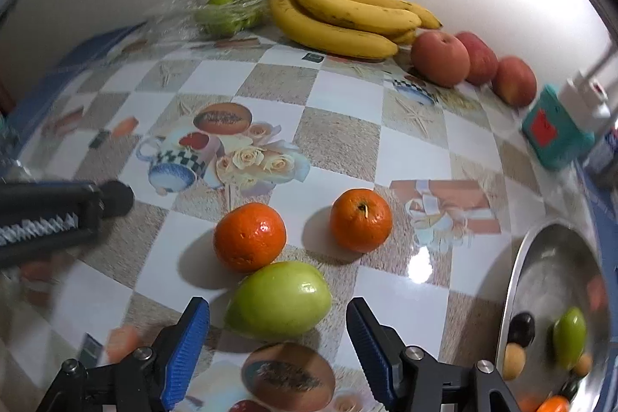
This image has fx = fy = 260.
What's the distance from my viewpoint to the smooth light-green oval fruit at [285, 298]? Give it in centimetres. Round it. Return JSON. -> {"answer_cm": 11}
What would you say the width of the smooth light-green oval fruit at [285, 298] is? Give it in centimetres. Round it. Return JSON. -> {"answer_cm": 5}
